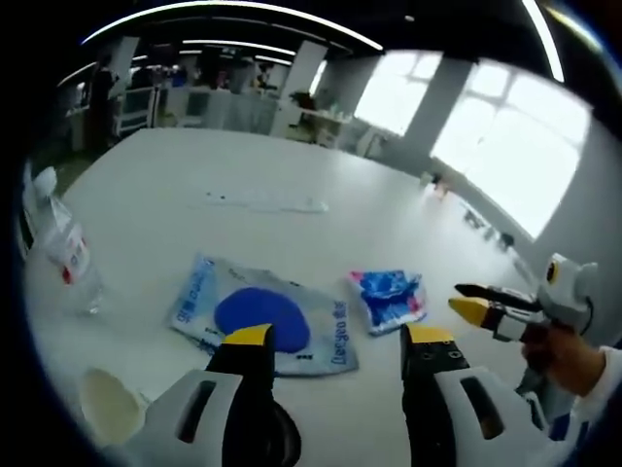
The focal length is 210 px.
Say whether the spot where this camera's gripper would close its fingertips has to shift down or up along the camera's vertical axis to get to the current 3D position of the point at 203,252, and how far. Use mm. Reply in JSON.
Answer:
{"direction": "up", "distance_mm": 31}

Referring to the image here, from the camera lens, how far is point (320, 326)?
23.5 centimetres

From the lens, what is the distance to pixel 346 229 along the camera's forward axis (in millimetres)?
443

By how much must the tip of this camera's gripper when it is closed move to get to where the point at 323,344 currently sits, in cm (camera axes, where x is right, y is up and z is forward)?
(-0.6, -7.1, 9.1)

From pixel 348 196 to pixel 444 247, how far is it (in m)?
0.34

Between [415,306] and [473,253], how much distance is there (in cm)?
51.7

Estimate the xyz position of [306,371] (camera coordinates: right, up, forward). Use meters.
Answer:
(-0.025, -0.137, 0.183)

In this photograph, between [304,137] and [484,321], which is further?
[304,137]

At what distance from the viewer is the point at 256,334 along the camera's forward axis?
0.10m

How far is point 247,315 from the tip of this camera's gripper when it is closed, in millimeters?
128

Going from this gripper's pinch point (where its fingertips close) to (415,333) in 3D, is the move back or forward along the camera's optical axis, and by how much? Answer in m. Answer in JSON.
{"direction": "back", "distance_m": 0.032}

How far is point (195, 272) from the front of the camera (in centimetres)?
20.2

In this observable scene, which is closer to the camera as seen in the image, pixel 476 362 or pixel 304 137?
pixel 476 362

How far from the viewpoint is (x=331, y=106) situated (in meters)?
3.12

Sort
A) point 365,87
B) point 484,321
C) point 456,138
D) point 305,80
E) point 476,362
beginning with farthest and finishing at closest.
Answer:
point 305,80, point 365,87, point 456,138, point 476,362, point 484,321

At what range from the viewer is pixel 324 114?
9.217ft

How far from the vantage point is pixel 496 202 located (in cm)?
167.2

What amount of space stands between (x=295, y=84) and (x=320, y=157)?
4.93 m

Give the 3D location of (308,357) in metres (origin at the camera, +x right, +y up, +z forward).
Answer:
(-0.024, -0.129, 0.199)

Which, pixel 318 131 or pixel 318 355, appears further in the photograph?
pixel 318 131

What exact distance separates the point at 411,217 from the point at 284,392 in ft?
2.04

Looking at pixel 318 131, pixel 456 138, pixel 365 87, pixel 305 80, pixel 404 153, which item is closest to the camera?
pixel 456 138

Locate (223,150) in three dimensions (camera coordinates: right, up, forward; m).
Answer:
(-0.350, 0.288, 0.559)

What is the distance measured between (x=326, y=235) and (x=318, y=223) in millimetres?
40

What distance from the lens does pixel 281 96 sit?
420.0 centimetres

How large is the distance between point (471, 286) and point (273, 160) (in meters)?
0.63

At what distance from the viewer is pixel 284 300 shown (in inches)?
9.53
